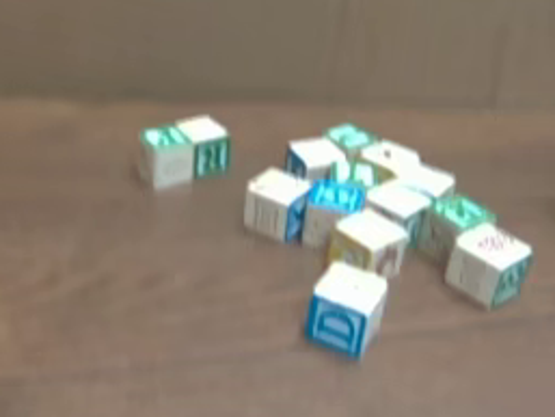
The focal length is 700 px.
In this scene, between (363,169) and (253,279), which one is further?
(363,169)

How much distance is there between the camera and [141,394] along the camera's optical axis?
0.322m

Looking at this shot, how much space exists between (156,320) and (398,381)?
4.87 inches

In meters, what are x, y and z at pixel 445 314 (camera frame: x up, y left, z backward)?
(-0.057, -0.089, -0.399)

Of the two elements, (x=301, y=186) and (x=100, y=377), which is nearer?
(x=100, y=377)

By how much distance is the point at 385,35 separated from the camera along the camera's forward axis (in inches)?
24.47

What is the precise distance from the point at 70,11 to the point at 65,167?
0.163m

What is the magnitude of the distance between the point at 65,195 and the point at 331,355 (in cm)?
21.4

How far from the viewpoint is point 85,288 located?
38.1cm

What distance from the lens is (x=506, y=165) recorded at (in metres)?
0.563

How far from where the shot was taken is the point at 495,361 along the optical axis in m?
0.369

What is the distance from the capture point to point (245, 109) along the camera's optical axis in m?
0.612

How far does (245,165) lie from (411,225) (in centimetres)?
14.2

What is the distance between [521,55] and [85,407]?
0.505 meters

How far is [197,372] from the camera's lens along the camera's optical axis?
13.28 inches

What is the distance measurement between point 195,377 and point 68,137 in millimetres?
272

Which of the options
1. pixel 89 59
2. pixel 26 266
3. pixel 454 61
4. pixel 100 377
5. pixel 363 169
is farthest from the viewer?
pixel 454 61

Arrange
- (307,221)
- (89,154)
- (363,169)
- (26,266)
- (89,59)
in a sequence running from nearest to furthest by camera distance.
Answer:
1. (26,266)
2. (307,221)
3. (363,169)
4. (89,154)
5. (89,59)

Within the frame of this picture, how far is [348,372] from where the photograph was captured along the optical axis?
350 mm

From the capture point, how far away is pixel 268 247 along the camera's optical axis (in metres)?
0.434

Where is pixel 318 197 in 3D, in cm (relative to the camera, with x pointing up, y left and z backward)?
(0.7, -2.3, -43.1)

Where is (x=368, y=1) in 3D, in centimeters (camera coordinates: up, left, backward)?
(17.5, -7.4, -60.3)
